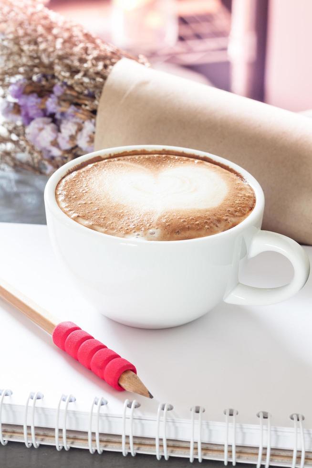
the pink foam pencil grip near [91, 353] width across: 1.2 centimeters
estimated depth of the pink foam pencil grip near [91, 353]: 35.8 centimeters
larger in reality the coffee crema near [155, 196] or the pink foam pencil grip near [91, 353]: the coffee crema
